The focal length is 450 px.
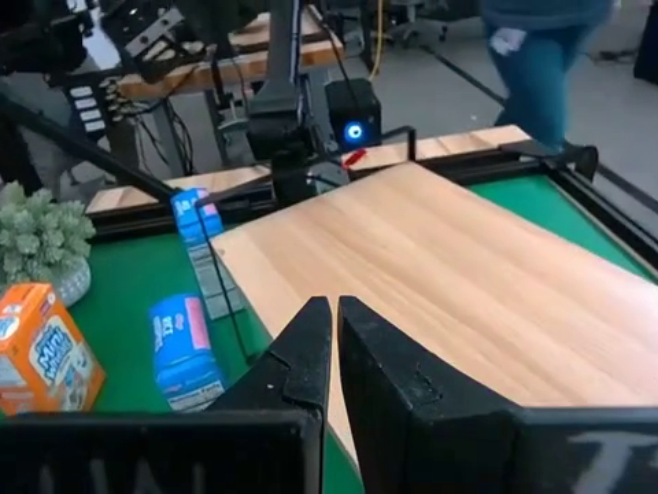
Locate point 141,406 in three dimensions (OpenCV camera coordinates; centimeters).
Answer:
(-17.4, 14.8, 40.4)

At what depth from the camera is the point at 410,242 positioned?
1.056 ft

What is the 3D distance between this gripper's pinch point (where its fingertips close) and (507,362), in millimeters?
151

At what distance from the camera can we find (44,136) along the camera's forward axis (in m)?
0.563

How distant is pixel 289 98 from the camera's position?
1.897ft

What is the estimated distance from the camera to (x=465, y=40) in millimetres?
4366

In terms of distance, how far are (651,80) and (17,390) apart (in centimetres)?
379.0

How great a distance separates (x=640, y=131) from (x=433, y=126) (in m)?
1.104

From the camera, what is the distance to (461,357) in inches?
9.19

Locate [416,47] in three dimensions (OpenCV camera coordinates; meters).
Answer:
(0.844, -1.949, 4.404)

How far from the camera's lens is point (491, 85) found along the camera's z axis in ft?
10.897

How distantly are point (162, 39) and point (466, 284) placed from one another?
272 millimetres

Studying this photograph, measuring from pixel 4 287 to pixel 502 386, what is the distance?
0.487m

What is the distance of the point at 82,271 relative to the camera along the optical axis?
1.734 feet

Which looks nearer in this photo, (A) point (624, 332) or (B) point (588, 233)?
(A) point (624, 332)

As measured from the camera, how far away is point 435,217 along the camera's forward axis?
13.54 inches

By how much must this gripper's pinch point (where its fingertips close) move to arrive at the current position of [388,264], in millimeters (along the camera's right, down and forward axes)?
(36, -7, 193)

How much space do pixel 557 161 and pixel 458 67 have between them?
11.254 feet

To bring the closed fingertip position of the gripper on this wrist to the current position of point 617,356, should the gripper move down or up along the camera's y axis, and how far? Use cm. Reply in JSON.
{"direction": "down", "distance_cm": 3.5}

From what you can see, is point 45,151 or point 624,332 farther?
point 45,151

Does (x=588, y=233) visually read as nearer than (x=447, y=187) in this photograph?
No

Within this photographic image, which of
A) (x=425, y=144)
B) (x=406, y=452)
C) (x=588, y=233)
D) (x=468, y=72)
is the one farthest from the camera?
(x=468, y=72)

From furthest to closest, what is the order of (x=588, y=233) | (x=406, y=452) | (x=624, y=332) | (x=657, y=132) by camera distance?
(x=657, y=132) → (x=588, y=233) → (x=624, y=332) → (x=406, y=452)

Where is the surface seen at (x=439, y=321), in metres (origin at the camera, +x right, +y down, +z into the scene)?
(0.062, 0.042, 0.256)

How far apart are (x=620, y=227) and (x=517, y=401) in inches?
16.58

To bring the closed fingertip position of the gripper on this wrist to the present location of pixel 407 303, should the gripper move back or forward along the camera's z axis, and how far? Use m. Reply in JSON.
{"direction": "forward", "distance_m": 0.160}

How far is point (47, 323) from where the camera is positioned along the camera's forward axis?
359 millimetres
